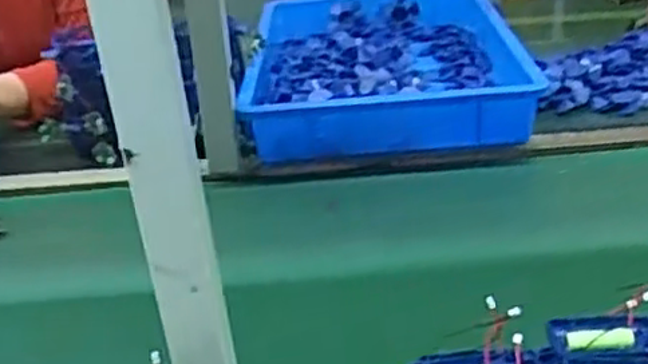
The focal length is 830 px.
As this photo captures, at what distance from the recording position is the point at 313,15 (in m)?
1.358

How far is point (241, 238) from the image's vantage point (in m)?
1.020

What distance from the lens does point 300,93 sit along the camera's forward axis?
100.4 centimetres

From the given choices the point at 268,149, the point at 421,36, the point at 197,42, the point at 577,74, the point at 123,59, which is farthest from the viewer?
the point at 421,36

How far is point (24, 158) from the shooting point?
1.111 meters

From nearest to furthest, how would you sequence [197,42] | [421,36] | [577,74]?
[197,42]
[577,74]
[421,36]

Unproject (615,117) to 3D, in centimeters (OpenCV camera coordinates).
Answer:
(37.1, -8.3, 104.7)

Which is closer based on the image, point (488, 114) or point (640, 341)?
point (640, 341)

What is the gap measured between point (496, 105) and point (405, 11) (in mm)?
445

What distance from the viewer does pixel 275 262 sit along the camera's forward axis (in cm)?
104.1

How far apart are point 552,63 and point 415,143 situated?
0.274 meters

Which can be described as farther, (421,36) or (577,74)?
(421,36)

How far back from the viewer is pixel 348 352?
1091 mm

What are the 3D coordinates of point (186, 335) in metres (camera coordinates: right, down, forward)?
(-0.092, 0.103, 0.566)

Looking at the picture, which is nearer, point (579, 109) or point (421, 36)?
point (579, 109)

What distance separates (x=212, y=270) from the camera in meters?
0.563

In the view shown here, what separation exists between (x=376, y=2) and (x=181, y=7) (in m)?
0.544

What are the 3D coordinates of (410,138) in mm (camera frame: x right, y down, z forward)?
(104, -53, 1004)

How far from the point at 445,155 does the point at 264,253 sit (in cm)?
25.3

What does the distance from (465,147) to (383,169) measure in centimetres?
10.4

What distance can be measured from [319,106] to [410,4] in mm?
457

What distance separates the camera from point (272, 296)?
105.6 cm

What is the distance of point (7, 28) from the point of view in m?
1.184
